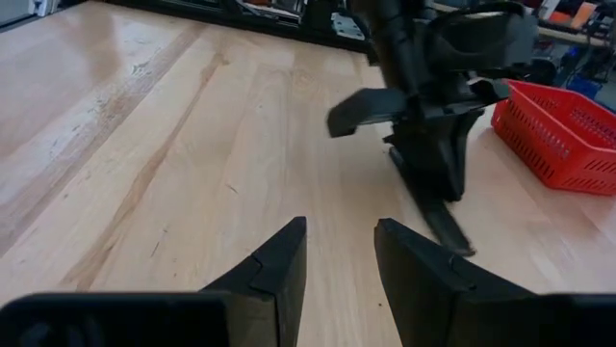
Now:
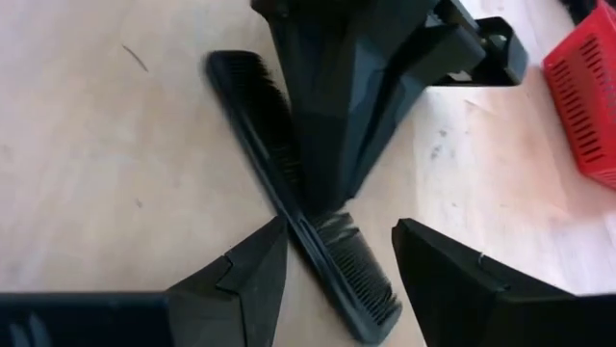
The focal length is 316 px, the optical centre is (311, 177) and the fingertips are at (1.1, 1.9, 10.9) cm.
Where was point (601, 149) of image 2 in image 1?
[550, 167]
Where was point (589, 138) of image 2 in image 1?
[540, 162]
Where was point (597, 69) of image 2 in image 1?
[526, 121]
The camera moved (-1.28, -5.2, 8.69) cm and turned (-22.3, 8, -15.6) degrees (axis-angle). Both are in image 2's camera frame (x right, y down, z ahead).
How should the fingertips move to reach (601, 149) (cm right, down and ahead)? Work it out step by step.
In image 1: (550, 167)
Lens distortion: small
With the camera's turn undone = (550, 167) rotated by (22.3, -8, 15.6) degrees = (507, 104)
Shift in x = 507 - 601 = -94 px
Pixels from centre = 507 - 311 = 196 px
Depth = (focal length × move right - pixels from centre × move ahead) / shift = (316 × (-1.28) - 196 × 8.69) / (-94) = (-404.48 - 1703.24) / (-94) = -2107.72 / (-94) = 22.4 cm
Right of the camera ≈ 20.8 cm
Down from the camera ≈ -2.0 cm
Offset = (right, down, depth) - fingertips = (20.8, -2.0, 22.4) - (1.1, 1.9, 10.9) = (19.7, -3.9, 11.5) cm
Between the fingers? no
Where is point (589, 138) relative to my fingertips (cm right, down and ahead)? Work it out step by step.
In image 1: (540, 162)
Lens distortion: small
With the camera's turn undone = (540, 162) rotated by (22.3, -8, 15.6) degrees = (501, 96)
Shift in x = 501 - 589 = -88 px
Pixels from centre = 501 - 311 = 190 px
Depth = (focal length × move right - pixels from centre × move ahead) / shift = (316 × (-1.28) - 190 × 8.69) / (-88) = (-404.48 - 1651.1) / (-88) = -2055.58 / (-88) = 23.4 cm
Right of the camera ≈ 20.9 cm
Down from the camera ≈ -2.9 cm
Offset = (right, down, depth) - fingertips = (20.9, -2.9, 23.4) - (1.1, 1.9, 10.9) = (19.8, -4.8, 12.5) cm
Between the fingers? no
